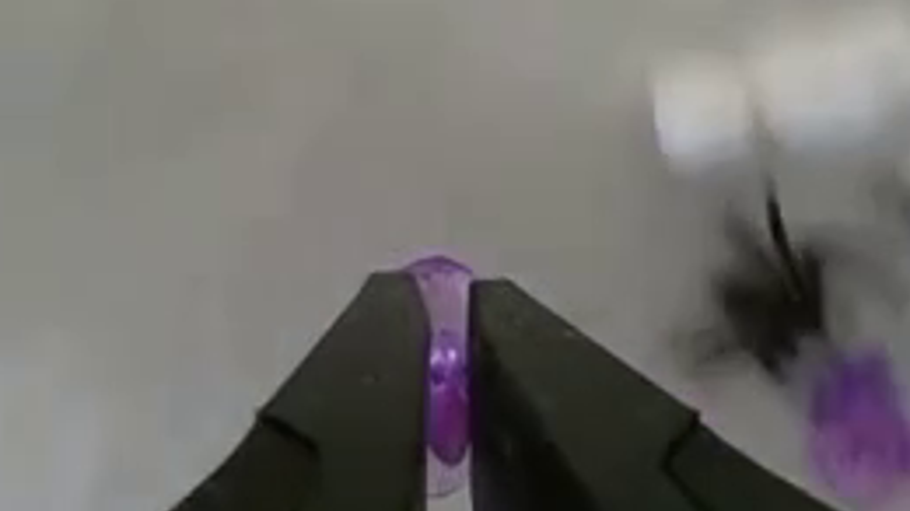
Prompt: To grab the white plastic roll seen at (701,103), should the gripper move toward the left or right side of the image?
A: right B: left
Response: A

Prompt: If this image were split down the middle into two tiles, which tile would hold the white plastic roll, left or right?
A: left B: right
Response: B

